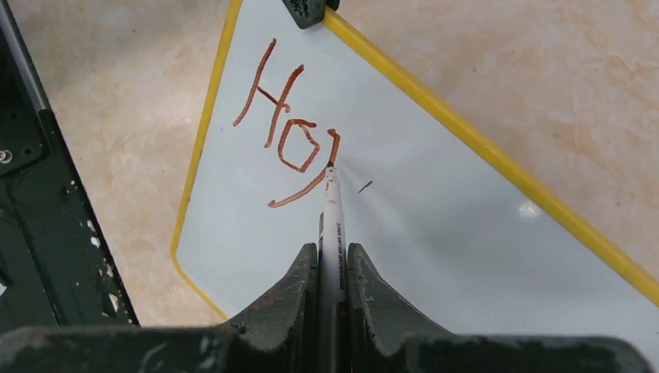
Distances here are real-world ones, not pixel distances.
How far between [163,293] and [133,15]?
285 mm

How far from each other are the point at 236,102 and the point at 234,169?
0.146 ft

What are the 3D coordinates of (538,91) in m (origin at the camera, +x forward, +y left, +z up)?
(0.380, -0.205, 0.093)

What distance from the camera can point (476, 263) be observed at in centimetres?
16.9

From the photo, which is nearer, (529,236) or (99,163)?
(529,236)

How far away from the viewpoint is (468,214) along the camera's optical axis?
6.38 inches

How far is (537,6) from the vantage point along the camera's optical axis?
39.1 centimetres

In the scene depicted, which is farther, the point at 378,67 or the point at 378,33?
the point at 378,33

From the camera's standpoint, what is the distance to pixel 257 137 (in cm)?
21.8

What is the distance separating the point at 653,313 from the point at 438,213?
0.282ft

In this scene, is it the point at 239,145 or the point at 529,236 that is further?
the point at 239,145

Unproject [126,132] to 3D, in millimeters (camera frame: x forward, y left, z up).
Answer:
(403, 202, 54)

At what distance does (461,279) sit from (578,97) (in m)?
0.301

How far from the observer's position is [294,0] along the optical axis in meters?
0.160

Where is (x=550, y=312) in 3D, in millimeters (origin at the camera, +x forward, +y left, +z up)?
(159, -92, -52)

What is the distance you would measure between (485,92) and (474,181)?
0.864 feet

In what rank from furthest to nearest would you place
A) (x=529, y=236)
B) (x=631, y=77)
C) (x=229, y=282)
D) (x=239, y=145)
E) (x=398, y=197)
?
(x=631, y=77) → (x=229, y=282) → (x=239, y=145) → (x=398, y=197) → (x=529, y=236)

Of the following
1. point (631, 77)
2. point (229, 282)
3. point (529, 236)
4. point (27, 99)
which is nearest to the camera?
point (529, 236)

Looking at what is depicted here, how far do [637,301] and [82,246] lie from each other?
432 mm

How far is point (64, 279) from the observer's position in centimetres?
38.5

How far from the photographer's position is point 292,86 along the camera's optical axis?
0.188 meters

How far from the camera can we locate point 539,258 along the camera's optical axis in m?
0.152

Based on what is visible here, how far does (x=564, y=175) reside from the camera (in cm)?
36.8
